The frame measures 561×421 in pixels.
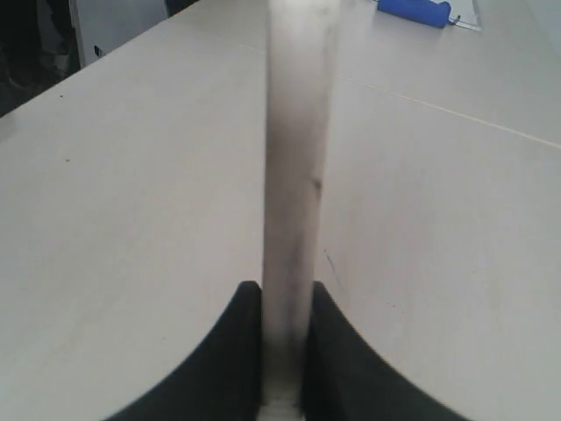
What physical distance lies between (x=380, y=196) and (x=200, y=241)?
201 millimetres

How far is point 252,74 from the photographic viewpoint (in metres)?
0.61

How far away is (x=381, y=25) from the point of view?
862 mm

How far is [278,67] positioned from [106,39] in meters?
1.45

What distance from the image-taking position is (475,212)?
0.47m

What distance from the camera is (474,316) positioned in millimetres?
364

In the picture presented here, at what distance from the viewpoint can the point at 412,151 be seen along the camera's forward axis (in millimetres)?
538

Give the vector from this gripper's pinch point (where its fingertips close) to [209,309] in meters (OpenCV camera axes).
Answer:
(-0.051, 0.053, 0.200)

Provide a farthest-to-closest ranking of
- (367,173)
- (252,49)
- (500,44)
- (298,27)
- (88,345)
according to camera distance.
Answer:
(500,44)
(252,49)
(367,173)
(88,345)
(298,27)

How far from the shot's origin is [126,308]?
1.012 ft

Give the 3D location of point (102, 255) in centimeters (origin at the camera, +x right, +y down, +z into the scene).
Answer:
(-13.7, 4.8, 33.8)

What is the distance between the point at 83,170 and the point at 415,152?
0.38m

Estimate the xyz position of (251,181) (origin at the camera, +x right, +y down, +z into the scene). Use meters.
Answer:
(-0.028, -0.014, 0.439)

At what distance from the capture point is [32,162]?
0.40m

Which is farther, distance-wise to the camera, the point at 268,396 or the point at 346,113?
the point at 346,113

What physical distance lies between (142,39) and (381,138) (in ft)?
1.23

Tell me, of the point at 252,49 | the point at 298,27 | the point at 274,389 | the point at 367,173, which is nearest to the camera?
the point at 298,27

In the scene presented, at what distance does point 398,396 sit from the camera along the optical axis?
0.221 feet

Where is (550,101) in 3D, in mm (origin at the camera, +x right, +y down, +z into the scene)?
(450, -155, 725)

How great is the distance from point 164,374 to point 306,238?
239 mm

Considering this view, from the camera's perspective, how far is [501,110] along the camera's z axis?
26.26 inches

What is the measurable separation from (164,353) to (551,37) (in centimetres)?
108.9

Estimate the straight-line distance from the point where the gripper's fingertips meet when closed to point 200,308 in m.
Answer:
0.21

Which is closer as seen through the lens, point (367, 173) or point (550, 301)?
point (550, 301)

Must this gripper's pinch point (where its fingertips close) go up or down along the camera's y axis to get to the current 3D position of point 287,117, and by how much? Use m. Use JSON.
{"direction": "up", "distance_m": 0.044}

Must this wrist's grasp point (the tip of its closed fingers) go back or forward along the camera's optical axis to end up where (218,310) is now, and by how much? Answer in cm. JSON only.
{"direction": "forward", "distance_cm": 20.1}

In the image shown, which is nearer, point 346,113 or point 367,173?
point 367,173
